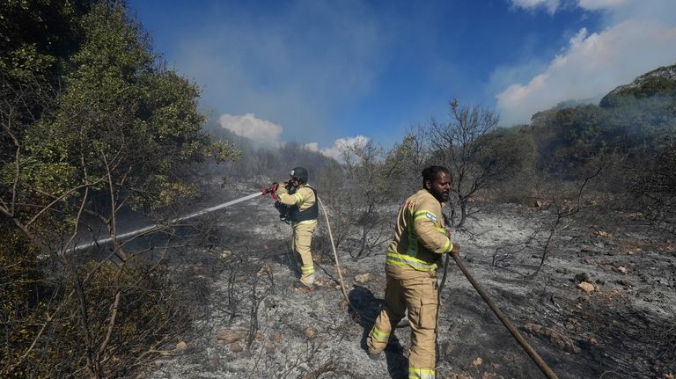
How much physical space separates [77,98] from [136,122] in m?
1.46

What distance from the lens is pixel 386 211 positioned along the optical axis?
10.0 metres

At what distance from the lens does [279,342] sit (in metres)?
3.39

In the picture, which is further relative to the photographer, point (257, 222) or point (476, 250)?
point (257, 222)

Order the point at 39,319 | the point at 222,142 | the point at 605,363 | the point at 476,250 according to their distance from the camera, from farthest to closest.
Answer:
the point at 222,142 > the point at 476,250 > the point at 605,363 > the point at 39,319

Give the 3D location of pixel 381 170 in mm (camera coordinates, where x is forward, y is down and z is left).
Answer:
(9258, -632, -1422)

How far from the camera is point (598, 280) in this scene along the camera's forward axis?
535cm

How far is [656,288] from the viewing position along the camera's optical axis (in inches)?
207

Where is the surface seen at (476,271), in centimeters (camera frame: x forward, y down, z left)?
(596, 172, -291)

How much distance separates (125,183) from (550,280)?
8351 millimetres

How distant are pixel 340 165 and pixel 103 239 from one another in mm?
7737

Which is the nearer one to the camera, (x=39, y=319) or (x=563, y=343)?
(x=39, y=319)

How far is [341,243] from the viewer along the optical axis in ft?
24.6

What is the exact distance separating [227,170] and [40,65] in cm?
1679

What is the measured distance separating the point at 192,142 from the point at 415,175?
8074 millimetres

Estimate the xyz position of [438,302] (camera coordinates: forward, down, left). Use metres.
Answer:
(2.74, 1.09, -0.97)

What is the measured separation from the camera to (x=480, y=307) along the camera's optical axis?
166 inches

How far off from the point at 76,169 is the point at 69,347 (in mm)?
4339

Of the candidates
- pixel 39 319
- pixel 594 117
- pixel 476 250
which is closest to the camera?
pixel 39 319

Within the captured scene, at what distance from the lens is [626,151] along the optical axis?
17.2 m

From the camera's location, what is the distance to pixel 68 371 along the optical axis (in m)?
2.43

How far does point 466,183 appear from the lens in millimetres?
10938

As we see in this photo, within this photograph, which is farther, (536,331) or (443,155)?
(443,155)
